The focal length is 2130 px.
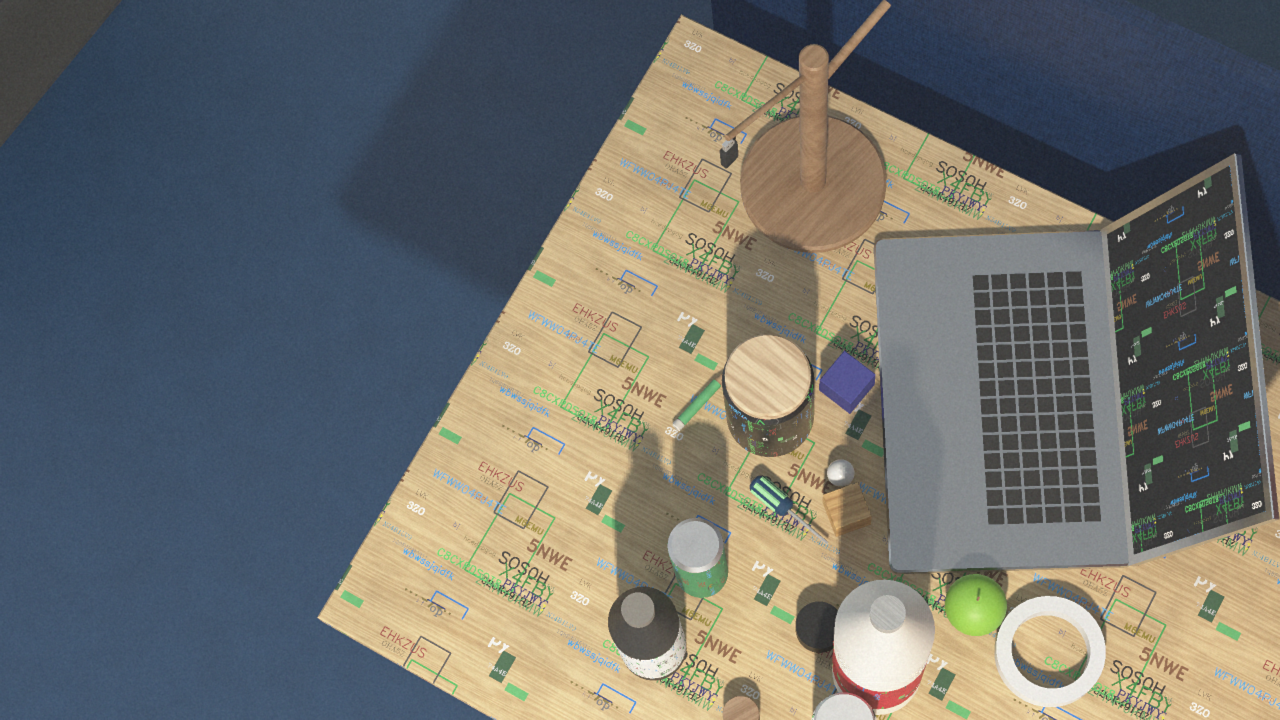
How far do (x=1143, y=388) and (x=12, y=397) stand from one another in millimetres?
1851

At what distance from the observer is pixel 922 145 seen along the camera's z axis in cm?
226.0

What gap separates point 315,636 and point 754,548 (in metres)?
1.146

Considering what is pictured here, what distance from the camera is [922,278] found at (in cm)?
220.4

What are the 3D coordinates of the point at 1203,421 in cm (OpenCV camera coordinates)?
(53.3, 5.8, 201.6)

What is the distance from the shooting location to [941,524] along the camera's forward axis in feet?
6.977

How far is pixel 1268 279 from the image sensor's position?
2.340 meters

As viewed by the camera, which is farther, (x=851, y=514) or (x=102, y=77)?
(x=102, y=77)

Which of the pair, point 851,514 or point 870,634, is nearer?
point 870,634

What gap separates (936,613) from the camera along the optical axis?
2.113 meters

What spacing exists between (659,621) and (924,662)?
244 millimetres

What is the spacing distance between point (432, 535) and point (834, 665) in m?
0.441

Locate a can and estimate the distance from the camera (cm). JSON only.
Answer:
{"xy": [698, 557], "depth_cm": 201.1}

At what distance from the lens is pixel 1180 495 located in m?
2.036

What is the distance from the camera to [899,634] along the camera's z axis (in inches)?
71.91

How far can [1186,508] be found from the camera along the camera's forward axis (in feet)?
6.646

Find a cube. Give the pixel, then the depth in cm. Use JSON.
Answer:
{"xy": [847, 509], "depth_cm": 211.2}

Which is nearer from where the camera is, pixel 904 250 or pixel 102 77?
pixel 904 250

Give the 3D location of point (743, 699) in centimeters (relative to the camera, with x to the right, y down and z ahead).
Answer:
(10.1, 33.1, 207.5)
